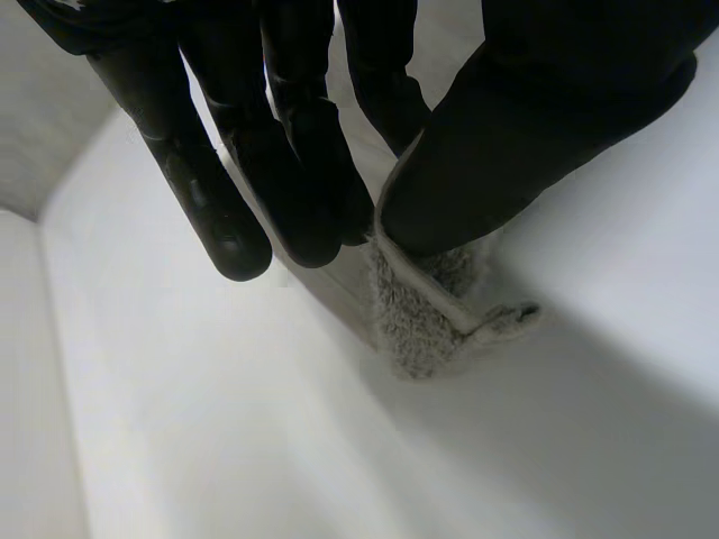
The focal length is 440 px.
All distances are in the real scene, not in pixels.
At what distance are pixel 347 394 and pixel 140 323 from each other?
249 millimetres

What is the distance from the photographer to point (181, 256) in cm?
42.0

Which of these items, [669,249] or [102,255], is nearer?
[669,249]

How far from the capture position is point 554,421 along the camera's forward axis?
8.06 inches

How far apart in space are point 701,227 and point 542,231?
0.226 feet

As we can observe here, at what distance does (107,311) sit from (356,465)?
0.35 m

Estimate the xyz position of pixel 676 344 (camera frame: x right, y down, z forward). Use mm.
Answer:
(138, 31, 191)

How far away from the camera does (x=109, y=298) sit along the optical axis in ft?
1.55

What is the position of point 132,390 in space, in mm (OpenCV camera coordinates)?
(-199, 102, 381)

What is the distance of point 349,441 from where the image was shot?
0.26m

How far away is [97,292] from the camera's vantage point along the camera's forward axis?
0.50 m

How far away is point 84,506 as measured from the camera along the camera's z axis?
355 mm

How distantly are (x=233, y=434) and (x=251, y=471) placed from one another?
0.03m

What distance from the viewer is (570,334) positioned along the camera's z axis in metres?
0.21

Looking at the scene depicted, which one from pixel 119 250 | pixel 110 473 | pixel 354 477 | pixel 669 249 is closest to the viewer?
pixel 669 249

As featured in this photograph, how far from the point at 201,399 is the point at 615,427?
0.27 metres

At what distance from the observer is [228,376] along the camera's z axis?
319 millimetres

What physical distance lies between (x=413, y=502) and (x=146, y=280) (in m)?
0.34

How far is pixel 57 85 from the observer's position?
64.1 centimetres

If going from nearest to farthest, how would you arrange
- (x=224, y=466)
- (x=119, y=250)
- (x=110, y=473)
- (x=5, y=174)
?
(x=224, y=466) → (x=110, y=473) → (x=119, y=250) → (x=5, y=174)

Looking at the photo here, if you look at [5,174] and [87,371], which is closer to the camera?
[87,371]

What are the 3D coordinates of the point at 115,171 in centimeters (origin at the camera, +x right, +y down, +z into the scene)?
(-34.0, -14.2, 60.7)
